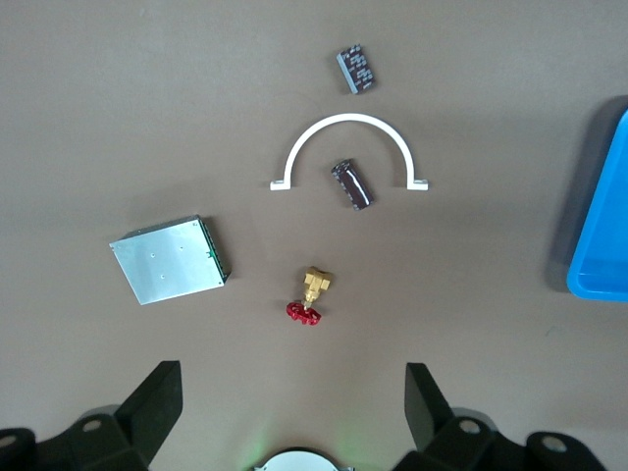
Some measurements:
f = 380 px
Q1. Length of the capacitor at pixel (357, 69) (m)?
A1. 0.048 m.

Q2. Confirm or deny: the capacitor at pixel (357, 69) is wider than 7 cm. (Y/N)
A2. N.

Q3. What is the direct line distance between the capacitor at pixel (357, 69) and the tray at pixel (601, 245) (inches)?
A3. 16.0 in.

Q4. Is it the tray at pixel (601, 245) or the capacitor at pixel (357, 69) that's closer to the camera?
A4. The capacitor.

